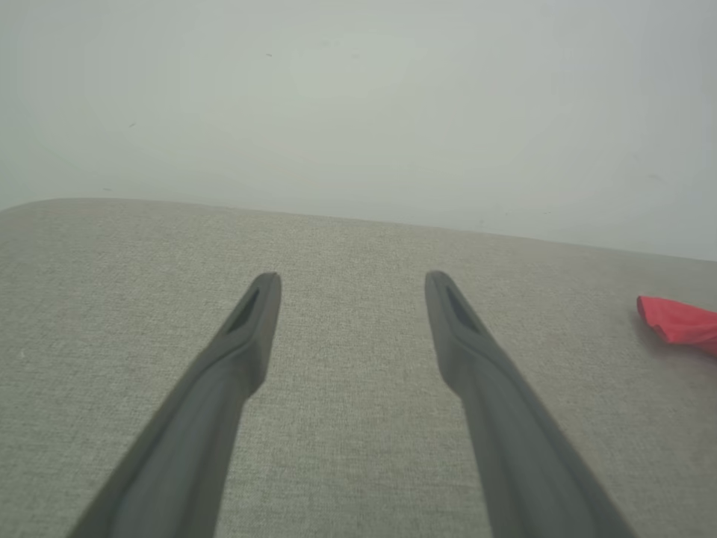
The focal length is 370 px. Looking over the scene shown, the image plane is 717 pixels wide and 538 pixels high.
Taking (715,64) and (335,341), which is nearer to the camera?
(335,341)

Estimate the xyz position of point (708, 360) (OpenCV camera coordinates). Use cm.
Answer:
(29.0, 7.7, 28.9)

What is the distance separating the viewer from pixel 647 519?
18.6cm

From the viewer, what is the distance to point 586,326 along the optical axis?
30.9 centimetres

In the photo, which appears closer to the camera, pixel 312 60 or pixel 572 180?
pixel 312 60

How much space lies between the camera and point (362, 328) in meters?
0.27

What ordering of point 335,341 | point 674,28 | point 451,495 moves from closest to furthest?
point 451,495
point 335,341
point 674,28

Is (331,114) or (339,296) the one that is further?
(331,114)

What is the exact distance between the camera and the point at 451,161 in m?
0.58

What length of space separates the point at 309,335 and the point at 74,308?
0.561 ft

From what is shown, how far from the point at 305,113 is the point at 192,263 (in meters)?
0.32

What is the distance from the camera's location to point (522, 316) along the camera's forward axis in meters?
0.31

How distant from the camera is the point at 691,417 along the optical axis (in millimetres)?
240

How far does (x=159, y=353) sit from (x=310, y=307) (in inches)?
4.20

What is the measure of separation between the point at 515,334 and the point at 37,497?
304 mm

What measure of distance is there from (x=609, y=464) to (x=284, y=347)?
8.27 inches

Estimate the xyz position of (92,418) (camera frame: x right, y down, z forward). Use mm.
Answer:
(-144, 81, 197)

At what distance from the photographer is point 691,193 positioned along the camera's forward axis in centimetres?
61.5

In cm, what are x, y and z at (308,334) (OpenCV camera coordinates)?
(-3.6, 4.6, 26.3)

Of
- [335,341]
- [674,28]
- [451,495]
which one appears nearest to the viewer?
[451,495]

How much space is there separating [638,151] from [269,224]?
1.968ft

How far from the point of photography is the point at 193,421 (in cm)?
6.6

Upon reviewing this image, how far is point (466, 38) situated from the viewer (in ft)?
1.60
